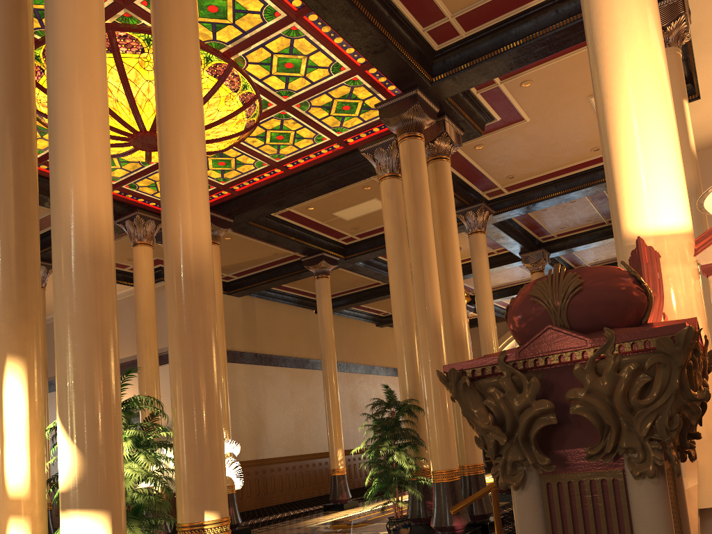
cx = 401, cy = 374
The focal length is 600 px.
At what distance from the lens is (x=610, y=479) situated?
110cm

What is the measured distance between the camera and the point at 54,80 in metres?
3.76

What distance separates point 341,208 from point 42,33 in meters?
6.32

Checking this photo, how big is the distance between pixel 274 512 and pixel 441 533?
328 inches

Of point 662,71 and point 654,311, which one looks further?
point 662,71

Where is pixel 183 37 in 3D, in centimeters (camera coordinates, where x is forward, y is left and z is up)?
(459, 171, 256)

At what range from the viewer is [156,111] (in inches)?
180

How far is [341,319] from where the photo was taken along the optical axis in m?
21.3

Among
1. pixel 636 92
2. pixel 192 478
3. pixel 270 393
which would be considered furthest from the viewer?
pixel 270 393

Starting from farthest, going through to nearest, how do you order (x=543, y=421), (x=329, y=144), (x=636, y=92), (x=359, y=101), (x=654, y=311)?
1. (x=329, y=144)
2. (x=359, y=101)
3. (x=636, y=92)
4. (x=654, y=311)
5. (x=543, y=421)

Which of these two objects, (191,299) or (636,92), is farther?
(191,299)

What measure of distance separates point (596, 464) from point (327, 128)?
359 inches

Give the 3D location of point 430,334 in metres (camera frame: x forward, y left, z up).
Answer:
(7.78, -0.34, 0.52)

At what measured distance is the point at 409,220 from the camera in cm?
802

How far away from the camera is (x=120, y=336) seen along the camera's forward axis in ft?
54.5

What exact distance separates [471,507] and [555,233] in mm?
9472

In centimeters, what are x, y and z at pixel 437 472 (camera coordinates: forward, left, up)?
(760, -45, -123)

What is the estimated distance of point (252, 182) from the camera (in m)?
10.7

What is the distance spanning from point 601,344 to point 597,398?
94 millimetres

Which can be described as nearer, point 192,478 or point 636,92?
point 636,92

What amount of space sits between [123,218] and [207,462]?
8.27 meters

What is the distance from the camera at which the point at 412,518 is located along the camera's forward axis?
28.2ft

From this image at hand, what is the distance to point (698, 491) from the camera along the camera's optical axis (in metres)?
2.61
